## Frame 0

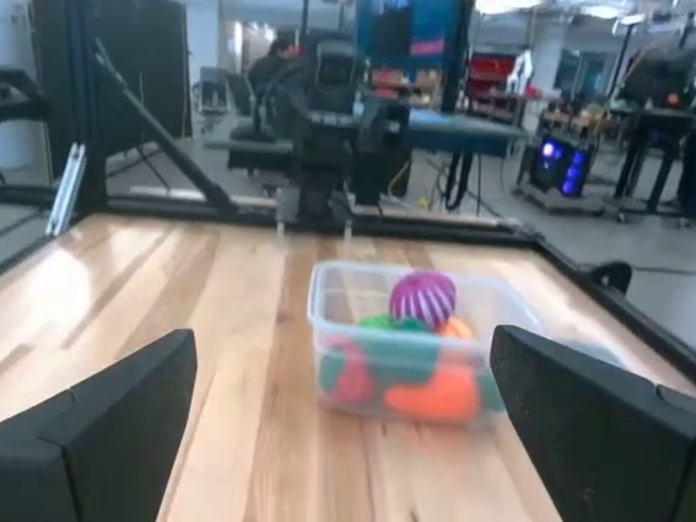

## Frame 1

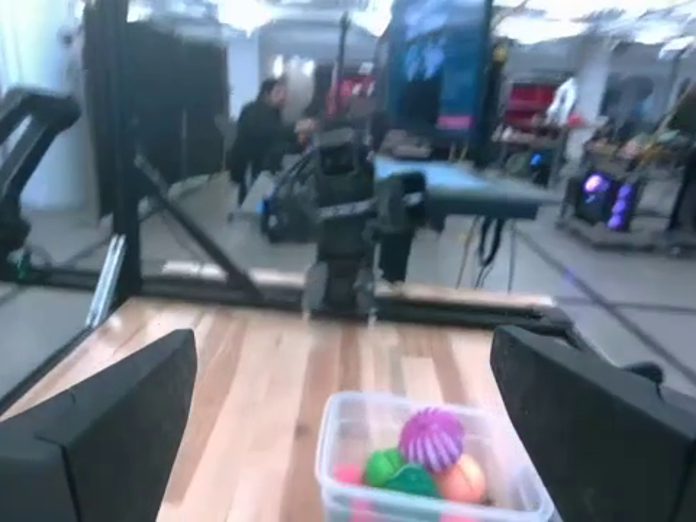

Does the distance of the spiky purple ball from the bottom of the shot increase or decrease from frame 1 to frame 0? increase
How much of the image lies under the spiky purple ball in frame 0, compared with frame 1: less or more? more
